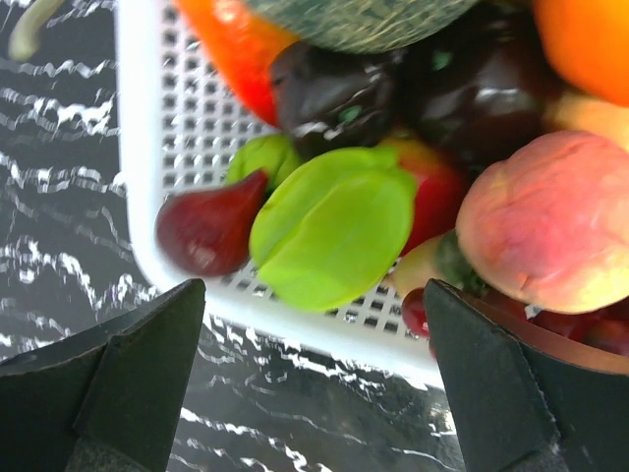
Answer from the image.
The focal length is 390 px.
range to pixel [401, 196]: 14.2 cm
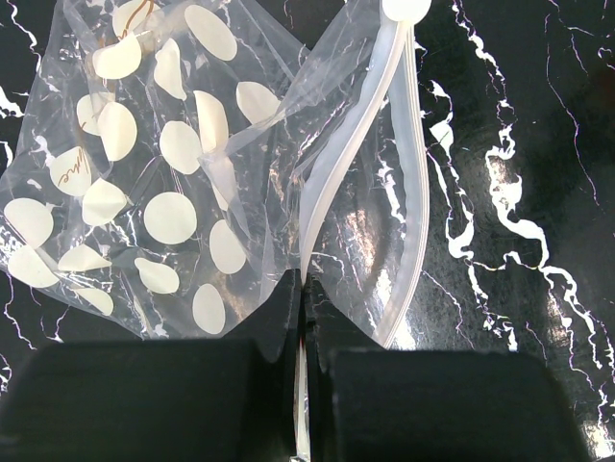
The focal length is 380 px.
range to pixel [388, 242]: 25.8 cm
